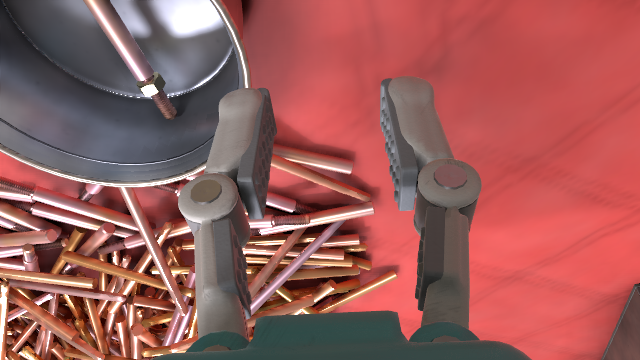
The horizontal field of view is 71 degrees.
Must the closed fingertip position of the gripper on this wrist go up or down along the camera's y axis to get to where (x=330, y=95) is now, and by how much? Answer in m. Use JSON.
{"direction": "up", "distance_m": 0.027}

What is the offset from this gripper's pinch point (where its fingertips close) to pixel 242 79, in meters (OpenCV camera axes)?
(-0.028, -0.020, 0.031)

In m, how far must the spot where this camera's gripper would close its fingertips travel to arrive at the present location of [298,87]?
0.099

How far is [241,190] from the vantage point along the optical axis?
10.2cm

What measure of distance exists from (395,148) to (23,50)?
17.1 cm

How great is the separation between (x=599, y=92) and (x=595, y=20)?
0.134ft

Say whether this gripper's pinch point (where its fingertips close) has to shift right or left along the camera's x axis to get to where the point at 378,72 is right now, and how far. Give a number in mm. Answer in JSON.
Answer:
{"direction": "right", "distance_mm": 25}

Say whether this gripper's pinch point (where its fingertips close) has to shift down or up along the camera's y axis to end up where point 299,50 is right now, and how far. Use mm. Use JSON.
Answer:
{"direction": "up", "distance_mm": 44}

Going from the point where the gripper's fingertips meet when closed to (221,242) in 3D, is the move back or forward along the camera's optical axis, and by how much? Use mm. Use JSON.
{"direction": "back", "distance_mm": 31}

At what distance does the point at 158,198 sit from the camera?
0.898 feet

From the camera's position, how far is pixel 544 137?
23.7 centimetres

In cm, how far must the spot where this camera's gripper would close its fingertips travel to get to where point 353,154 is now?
12.8

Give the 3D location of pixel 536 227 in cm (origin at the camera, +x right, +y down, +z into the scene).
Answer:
(14.2, 3.1, 29.6)

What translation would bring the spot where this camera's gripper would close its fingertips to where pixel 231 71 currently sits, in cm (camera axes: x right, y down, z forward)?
(-3.9, -3.2, 7.1)

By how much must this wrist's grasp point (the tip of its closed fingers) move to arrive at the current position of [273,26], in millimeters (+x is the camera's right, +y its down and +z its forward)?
(-21, -51, 70)

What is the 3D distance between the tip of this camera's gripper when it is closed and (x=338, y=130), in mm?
116

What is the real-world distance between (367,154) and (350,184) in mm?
26

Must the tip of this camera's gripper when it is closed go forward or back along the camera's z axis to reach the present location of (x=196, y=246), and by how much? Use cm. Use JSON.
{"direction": "back", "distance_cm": 2.7}

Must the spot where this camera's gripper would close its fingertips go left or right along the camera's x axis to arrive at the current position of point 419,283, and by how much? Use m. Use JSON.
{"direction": "right", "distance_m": 0.017}

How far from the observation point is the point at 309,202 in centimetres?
27.6
